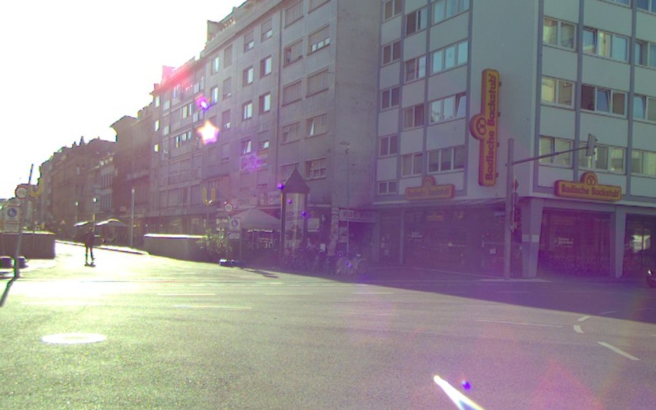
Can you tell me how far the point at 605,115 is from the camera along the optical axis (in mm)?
35882

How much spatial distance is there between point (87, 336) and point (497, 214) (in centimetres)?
3155

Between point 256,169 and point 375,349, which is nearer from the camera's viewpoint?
point 375,349

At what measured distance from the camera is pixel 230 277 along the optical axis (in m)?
23.2

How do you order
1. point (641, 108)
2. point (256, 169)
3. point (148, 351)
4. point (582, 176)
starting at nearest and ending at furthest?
point (148, 351)
point (582, 176)
point (641, 108)
point (256, 169)

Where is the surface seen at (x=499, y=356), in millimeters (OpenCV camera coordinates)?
(2177, 1853, 8687)

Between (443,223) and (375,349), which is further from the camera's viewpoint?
(443,223)

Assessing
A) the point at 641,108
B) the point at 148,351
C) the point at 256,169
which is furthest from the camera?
the point at 256,169

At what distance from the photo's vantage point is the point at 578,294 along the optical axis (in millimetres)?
22894

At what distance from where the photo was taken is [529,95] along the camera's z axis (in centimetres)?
3344

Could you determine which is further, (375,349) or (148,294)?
(148,294)

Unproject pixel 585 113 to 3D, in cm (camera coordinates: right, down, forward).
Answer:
(1309, -443, 3521)

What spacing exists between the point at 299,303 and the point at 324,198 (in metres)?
29.8

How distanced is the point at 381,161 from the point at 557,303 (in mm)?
26465

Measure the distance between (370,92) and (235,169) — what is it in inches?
700

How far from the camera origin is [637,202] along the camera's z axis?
36996 millimetres

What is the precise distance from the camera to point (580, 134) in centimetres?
3501

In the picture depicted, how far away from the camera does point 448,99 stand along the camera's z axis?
42.0 meters

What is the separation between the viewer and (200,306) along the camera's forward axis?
496 inches

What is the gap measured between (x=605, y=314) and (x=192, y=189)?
58736 mm

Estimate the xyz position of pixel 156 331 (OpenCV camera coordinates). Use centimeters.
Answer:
(-232, 165, 930)

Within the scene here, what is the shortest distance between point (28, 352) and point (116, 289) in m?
8.52

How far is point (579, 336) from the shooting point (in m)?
10.8
